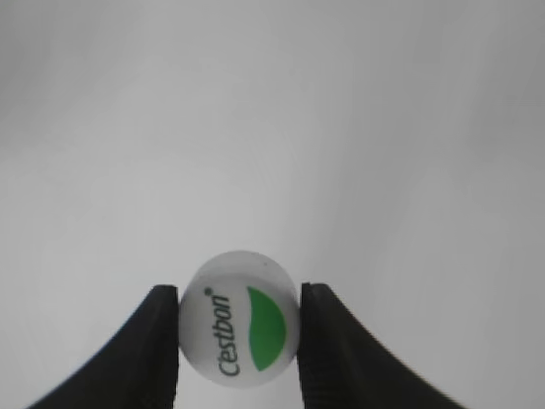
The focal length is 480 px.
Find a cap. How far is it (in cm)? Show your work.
Position in the image: (238, 319)
Edge pixels: (239, 251), (239, 387)
Apparent size = 387 − 251 = 136 px
True size ≈ 3.5 cm
Distance = focal length × true size / apparent size = 480 × 3.5 / 136 = 12.4 cm
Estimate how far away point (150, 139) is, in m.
0.26
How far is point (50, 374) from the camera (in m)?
0.31
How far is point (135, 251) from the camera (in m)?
0.28
